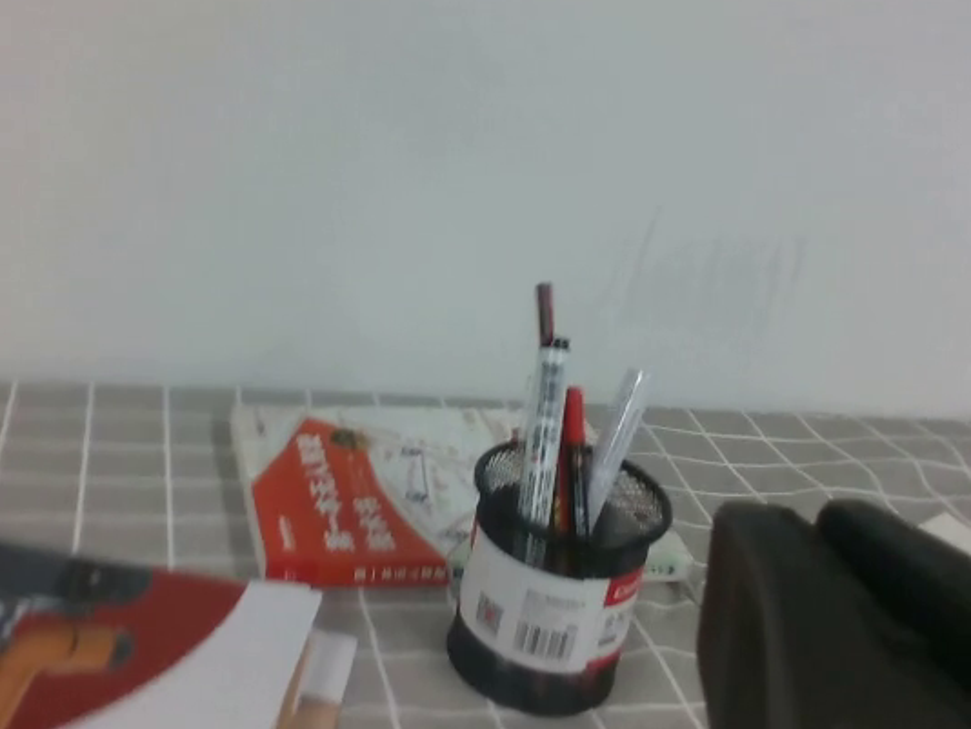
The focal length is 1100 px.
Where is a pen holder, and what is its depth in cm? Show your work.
Position in the image: (540, 626)
Opposite edges: (465, 568), (635, 597)
Apparent span = sqrt((635 - 465)^2 + (597 - 568)^2) = 172 px
Real span: about 7.6 cm
Distance = focal length * real span / apparent span = 1100 * 7.6 / 172 = 48.6 cm
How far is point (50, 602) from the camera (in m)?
0.506
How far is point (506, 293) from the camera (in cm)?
76.1
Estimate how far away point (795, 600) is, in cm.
9.1
